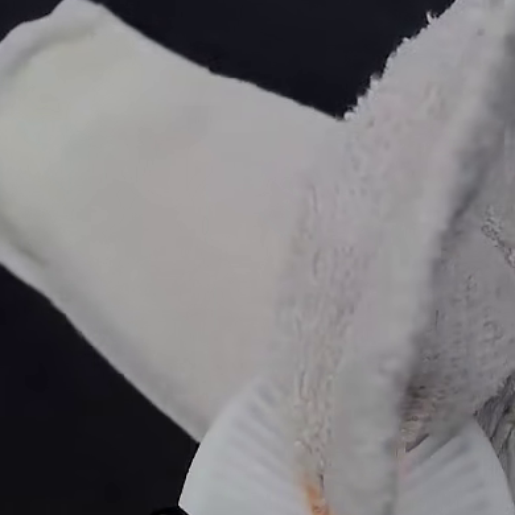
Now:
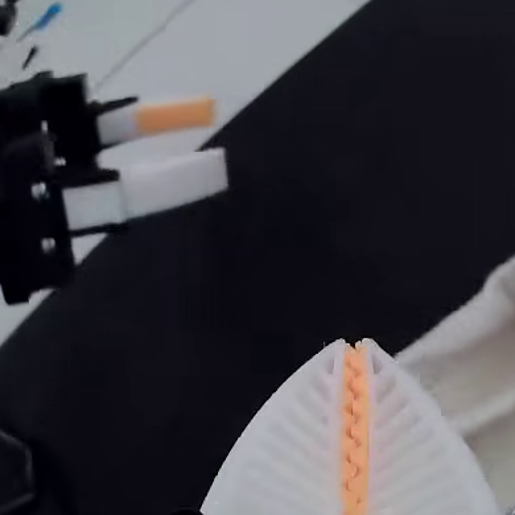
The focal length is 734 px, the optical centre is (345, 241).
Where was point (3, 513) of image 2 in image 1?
out of view
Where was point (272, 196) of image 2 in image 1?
out of view
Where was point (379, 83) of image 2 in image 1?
out of view
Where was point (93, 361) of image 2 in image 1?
out of view
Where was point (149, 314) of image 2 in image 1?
out of view
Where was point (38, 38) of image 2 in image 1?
out of view
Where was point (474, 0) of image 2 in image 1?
out of view
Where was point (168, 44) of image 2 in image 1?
out of view
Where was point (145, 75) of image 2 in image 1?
out of view
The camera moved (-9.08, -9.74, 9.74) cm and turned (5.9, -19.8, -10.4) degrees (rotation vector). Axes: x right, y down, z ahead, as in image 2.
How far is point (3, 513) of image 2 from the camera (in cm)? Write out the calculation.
Same point in image 1: out of view, so can't triangulate
Depth by eye ≈ 34.2 cm
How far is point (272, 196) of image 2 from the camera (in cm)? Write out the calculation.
Same point in image 1: out of view, so can't triangulate
Depth by eye ≈ 39.0 cm
